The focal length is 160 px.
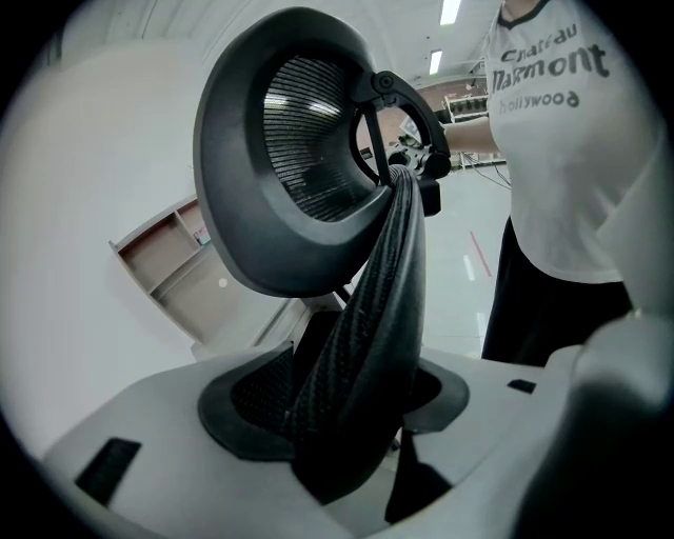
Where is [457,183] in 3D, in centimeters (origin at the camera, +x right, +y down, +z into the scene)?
(255.8, -173.9, 266.9)

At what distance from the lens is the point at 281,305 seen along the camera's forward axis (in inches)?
25.13

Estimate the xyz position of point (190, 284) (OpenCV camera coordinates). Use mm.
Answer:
(-752, 98, 647)

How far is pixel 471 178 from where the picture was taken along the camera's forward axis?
260.1cm

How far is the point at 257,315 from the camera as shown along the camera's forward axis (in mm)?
653

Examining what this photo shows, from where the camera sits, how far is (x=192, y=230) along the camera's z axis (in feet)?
2.13

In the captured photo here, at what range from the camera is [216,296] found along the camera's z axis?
0.76 meters

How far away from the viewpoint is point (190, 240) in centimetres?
62.0

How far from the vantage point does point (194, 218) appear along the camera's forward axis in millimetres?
659

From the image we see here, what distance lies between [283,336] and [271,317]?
44.9 centimetres

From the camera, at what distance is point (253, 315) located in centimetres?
66.6

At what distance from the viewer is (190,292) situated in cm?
64.4

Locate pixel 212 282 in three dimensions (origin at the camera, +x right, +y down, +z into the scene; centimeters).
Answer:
(-68.3, 9.3, 74.6)
